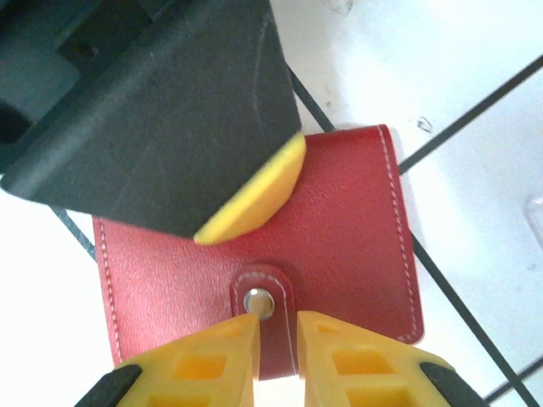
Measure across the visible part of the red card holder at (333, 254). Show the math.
Real size: about 10.6 cm
Opposite edges: (102, 293), (409, 234)
Size in the image = sqrt((409 - 102)^2 + (293 - 234)^2) = 313 px
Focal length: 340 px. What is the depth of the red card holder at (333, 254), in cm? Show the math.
Distance = focal length * real size / size in the image = 340 * 10.6 / 313 = 11.5 cm
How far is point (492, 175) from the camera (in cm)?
12.9
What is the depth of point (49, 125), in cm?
5.8
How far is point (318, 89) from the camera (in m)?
0.125
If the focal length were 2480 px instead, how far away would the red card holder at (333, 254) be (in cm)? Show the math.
Distance = focal length * real size / size in the image = 2480 * 10.6 / 313 = 84.0 cm
